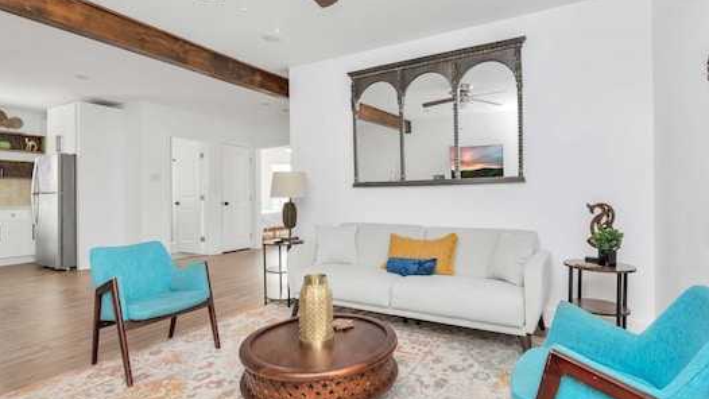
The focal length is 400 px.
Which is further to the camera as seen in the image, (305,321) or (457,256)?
(457,256)

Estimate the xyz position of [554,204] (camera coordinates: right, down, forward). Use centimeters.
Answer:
(166, 4, 323)

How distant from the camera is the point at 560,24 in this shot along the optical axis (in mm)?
3206

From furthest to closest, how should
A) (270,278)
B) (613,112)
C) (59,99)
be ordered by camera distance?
(59,99) > (270,278) > (613,112)

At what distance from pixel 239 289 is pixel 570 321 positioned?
12.4ft

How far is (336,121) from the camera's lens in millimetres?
4413

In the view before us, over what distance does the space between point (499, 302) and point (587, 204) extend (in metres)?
1.20

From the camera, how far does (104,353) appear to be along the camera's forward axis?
284 centimetres

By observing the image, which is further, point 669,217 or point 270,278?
point 270,278

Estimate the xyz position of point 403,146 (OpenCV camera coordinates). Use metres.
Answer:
(0.50, -0.54, 4.01)

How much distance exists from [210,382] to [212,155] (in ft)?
18.5

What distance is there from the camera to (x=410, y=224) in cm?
393

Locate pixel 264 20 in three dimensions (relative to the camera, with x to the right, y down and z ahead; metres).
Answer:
(-0.78, -1.56, 3.47)

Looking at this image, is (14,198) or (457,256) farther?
(14,198)

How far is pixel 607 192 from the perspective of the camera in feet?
9.96

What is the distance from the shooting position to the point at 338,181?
14.4 feet

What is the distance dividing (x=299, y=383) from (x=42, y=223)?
6401mm

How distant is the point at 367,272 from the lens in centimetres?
328

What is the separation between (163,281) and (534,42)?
11.6 ft

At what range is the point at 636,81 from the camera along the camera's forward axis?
2924 mm

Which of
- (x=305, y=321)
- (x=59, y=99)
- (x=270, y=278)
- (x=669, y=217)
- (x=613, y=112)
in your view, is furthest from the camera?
(x=59, y=99)

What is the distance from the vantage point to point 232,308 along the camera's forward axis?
12.8 feet

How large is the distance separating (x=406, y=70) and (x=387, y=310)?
234cm
